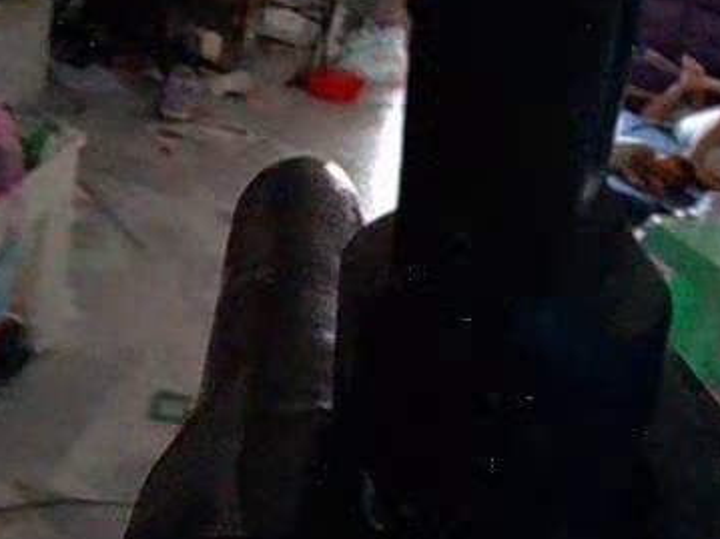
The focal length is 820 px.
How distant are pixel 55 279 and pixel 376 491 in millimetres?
1353

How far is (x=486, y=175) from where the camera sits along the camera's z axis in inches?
2.50

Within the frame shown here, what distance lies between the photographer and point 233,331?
0.075 metres

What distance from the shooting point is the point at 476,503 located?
59 mm

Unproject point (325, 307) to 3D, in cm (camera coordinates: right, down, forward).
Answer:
(-0.3, 0.4, 7.6)

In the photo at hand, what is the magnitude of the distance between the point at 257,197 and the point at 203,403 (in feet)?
0.117

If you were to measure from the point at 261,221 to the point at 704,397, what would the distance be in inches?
1.88

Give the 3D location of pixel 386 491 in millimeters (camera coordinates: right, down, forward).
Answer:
(2, 16, 60)

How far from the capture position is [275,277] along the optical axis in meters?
0.079

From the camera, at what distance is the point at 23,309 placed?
1.332 meters

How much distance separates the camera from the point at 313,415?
64mm

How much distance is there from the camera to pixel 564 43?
2.39 inches

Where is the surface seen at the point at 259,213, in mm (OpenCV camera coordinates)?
(-11, -6, 92)

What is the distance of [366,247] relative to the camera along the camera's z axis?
0.210ft

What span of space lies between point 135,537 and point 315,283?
0.093 feet

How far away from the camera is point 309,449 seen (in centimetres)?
6.2
